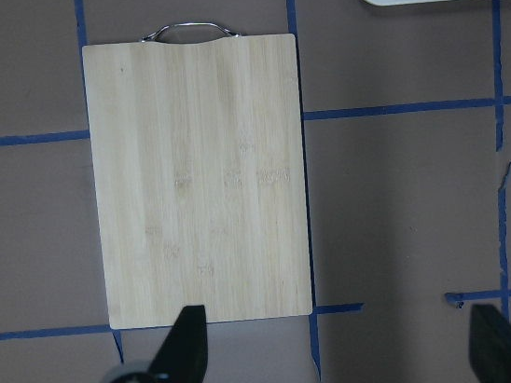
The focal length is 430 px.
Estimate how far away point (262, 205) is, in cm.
51.0
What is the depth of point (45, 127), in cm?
50.0
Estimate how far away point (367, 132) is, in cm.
51.3
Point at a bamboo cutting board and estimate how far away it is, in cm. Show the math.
Pixel: (196, 122)
Endpoints: (188, 45), (208, 321)
Span in the image = √((208 − 188)² + (321 − 45)²) = 277 px
True span ≈ 32.7 cm
Distance = focal length × true span / span in the image = 430 × 32.7 / 277 = 50.8 cm
